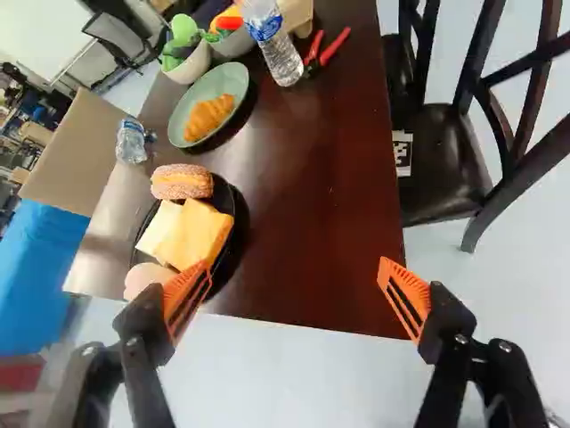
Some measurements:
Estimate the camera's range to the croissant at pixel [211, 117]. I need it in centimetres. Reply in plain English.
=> In this image, the depth of the croissant at pixel [211, 117] is roughly 46.1cm.
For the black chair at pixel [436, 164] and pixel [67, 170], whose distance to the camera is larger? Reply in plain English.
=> Between the black chair at pixel [436, 164] and pixel [67, 170], the more distant from the lens is pixel [67, 170].
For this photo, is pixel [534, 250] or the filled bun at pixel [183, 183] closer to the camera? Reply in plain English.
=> Between pixel [534, 250] and the filled bun at pixel [183, 183], the one closer to the camera is the filled bun at pixel [183, 183].
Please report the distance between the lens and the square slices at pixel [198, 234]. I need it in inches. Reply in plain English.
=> From where the picture was taken, the square slices at pixel [198, 234] is about 12.9in away.
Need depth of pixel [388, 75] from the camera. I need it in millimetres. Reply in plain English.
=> Pixel [388, 75] sits 702mm from the camera.
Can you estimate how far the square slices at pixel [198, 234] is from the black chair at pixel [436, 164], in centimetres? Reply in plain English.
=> Measured point to point, the black chair at pixel [436, 164] and the square slices at pixel [198, 234] are 58.5cm apart.
